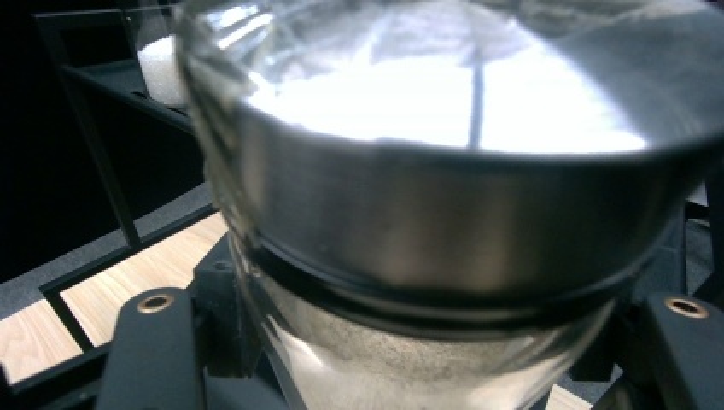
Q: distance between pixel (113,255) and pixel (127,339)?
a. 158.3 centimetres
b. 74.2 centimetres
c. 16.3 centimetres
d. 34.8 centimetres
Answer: d
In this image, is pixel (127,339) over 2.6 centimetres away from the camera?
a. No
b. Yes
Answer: b
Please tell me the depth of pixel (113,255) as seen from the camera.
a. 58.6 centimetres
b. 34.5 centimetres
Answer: b
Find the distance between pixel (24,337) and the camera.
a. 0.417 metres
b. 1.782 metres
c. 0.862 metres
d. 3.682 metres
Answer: a
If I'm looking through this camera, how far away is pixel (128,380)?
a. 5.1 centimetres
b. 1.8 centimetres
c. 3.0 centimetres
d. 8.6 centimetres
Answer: a
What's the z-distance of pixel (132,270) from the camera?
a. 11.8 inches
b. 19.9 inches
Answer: b
